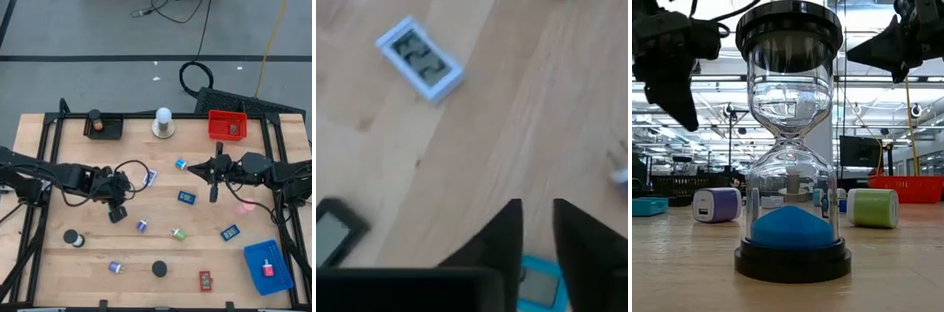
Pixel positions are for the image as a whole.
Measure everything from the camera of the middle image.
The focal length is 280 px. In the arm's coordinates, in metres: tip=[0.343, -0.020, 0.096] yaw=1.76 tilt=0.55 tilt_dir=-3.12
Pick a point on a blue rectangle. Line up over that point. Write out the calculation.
Blue rectangle: pixel (539, 282)
Going straight down, the gripper lands at: (510, 210)
Error right in the image ≈ 0.018 m
Error up in the image ≈ -0.047 m
Image right, in the arm's axes = (cos(yaw), sin(yaw)) = (cos(1.76), sin(1.76)) = (-0.188, 0.982)
Image up, in the arm's axes = (-sin(yaw), cos(yaw)) = (-0.982, -0.188)
Move = error right × image right + error up × image up = 0.018 × (-0.188, 0.982) + (-0.047) × (-0.982, -0.188) = (0.043, 0.027) m
Target = tip + move = (0.343, -0.020) + (0.043, 0.027) = (0.386, 0.007) m
Length of the move = √(0.043² + 0.027²) = 0.051 m
Lined up before moving (within 0.02 m)? 0.051 ≥ 0.02, so no
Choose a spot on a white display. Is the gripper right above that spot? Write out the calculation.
White display: pixel (418, 70)
Going straight down, the gripper lands at: (510, 210)
Error right in the image ≈ -0.069 m
Error up in the image ≈ 0.102 m
Image right, in the arm's axes = (cos(yaw), sin(yaw)) = (cos(1.76), sin(1.76)) = (-0.188, 0.982)
Image up, in the arm's axes = (-sin(yaw), cos(yaw)) = (-0.982, -0.188)
Move = error right × image right + error up × image up = -0.069 × (-0.188, 0.982) + 0.102 × (-0.982, -0.188) = (-0.087, -0.087) m
Target = tip + move = (0.343, -0.020) + (-0.087, -0.087) = (0.256, -0.107) m
Length of the move = √((-0.087)² + (-0.087)²) = 0.123 m
Lined up (within 0.02 m)? 0.123 ≥ 0.02, so no
